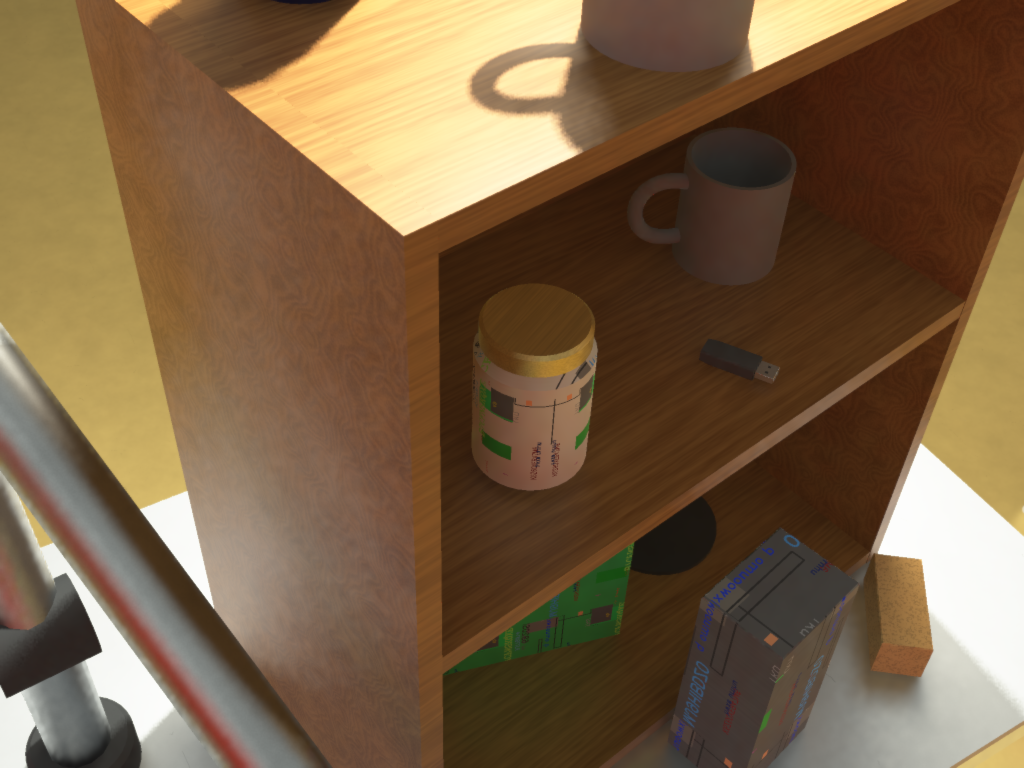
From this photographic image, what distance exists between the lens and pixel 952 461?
2.223m

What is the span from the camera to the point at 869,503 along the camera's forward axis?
0.980 meters

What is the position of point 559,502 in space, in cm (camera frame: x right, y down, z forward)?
(2.6, 6.5, 68.4)

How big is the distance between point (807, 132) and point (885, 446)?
0.246 m

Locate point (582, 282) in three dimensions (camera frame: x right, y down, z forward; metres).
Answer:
(0.046, -0.067, 0.819)

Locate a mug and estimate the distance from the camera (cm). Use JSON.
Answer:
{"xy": [722, 214], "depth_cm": 78.4}

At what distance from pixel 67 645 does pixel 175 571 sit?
7.34 inches

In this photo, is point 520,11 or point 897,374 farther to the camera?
point 897,374

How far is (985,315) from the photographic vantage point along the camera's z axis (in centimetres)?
251.2

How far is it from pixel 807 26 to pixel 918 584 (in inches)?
21.96

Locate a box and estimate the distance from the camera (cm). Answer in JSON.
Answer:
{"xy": [760, 655], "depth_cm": 75.5}

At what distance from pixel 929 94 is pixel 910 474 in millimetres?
418

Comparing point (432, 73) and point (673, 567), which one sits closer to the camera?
point (432, 73)

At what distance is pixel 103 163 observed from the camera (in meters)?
2.782

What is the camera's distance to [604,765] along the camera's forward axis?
867mm

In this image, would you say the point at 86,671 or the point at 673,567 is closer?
the point at 86,671

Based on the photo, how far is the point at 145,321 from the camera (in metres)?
2.414

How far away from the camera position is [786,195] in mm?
788

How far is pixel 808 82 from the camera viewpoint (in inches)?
33.07
